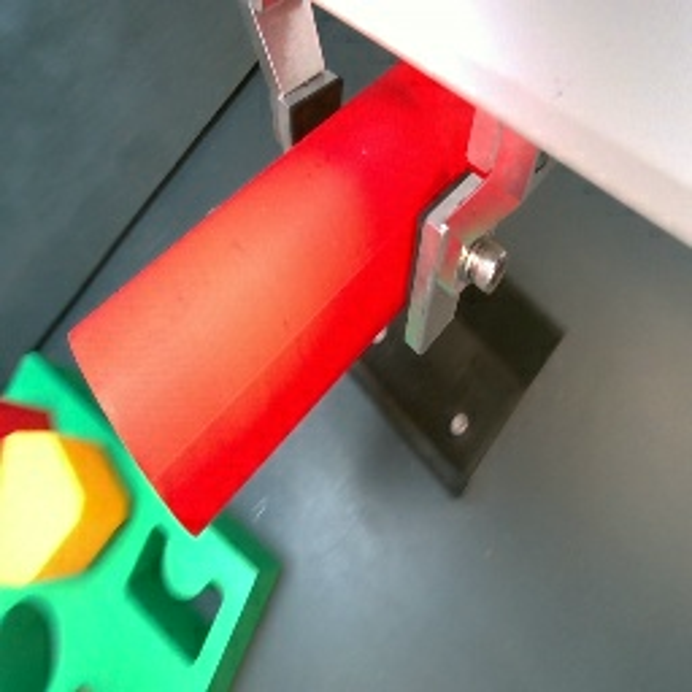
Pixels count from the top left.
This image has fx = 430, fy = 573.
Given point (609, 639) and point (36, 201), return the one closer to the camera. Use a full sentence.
When point (609, 639) and point (36, 201) are compared by distance to the camera, the closer is point (609, 639).
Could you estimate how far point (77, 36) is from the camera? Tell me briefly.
Point (77, 36) is at a depth of 0.339 m.
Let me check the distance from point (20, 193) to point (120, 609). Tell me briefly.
The distance of point (20, 193) from point (120, 609) is about 0.268 m.
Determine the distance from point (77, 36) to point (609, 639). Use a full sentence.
Measured in 3D, the distance from point (77, 36) to point (609, 639) is 0.505 m.
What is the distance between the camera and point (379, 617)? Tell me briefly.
Along the camera's viewing axis, point (379, 617) is 0.286 m out.
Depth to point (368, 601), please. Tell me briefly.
Point (368, 601) lies at roughly 0.290 m from the camera.
